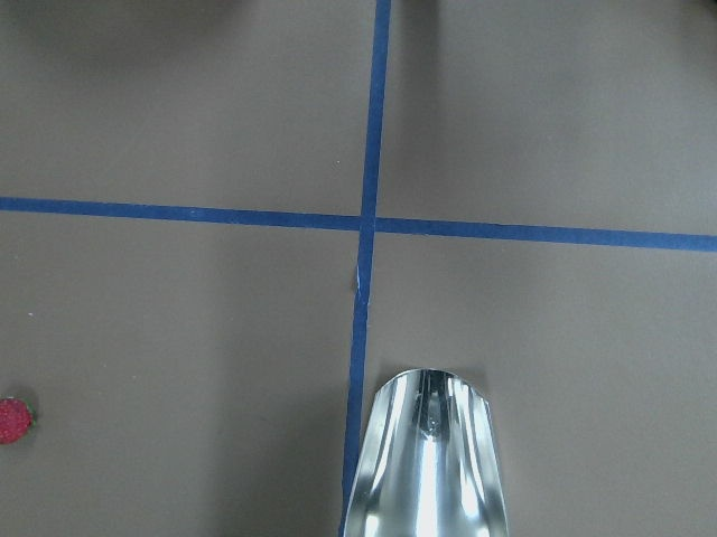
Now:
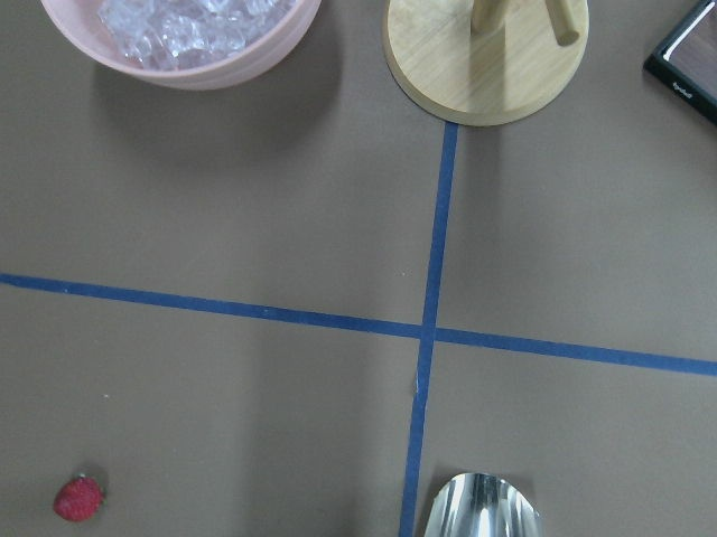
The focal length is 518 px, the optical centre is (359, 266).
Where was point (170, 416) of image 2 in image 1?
[99, 331]
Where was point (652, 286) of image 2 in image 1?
[607, 157]
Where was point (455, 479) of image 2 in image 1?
[399, 376]
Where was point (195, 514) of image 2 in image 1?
[132, 431]
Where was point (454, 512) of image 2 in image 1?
[398, 411]
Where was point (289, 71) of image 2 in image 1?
out of view
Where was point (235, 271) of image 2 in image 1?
[158, 171]
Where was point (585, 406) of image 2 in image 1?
[538, 291]
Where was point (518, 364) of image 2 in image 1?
[465, 251]
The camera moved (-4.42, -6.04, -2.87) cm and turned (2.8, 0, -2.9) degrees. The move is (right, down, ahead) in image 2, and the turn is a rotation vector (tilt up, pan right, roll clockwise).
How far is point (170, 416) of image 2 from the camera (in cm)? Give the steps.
Match in image 1: (99, 331)
Lens distortion: small
With the camera's turn undone = (99, 331) rotated by (-2.8, 0, 2.9) degrees = (94, 344)
Parallax in x = 94 - 170 = -76 px
Pixels from centre = 94 - 359 = -265 px
Depth = (focal length * move right - pixels from centre * move ahead) / parallax = (518 * (-4.42) - (-265) * (-2.87)) / (-76) = (-2289.56 - 760.55) / (-76) = -3050.11 / (-76) = 40.1 cm
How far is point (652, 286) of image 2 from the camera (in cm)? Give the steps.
Match in image 1: (607, 157)
Lens distortion: small
With the camera's turn undone = (607, 157) rotated by (-2.8, 0, 2.9) degrees = (609, 196)
Parallax in y = 196 - 286 = -90 px
Pixels from centre = 196 - 266 = -70 px
Depth = (focal length * move down - pixels from centre * move ahead) / parallax = (518 * (-6.04) - (-70) * (-2.87)) / (-90) = (-3128.72 - 200.9) / (-90) = -3329.62 / (-90) = 37.0 cm
